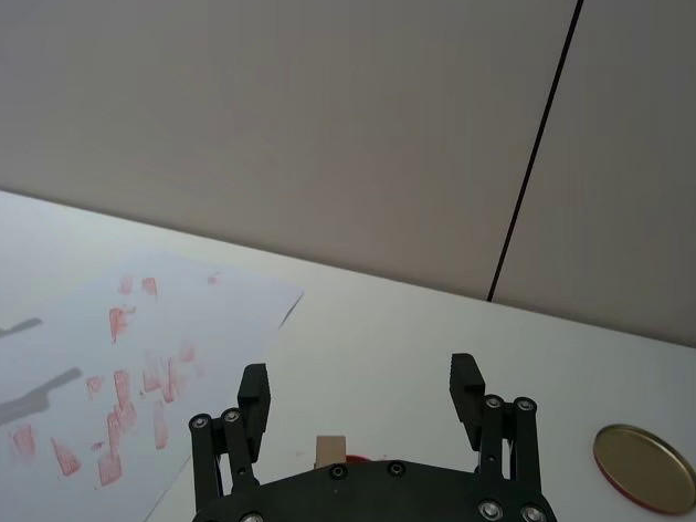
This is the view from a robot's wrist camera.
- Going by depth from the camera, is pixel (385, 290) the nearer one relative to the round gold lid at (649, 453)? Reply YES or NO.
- NO
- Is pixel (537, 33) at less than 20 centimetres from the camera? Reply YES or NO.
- NO
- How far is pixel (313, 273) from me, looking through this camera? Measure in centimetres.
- 48.8 centimetres
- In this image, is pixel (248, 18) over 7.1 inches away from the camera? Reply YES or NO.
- YES
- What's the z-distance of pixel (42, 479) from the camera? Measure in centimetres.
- 28.0 centimetres
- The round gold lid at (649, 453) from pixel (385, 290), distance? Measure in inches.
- 10.5 inches
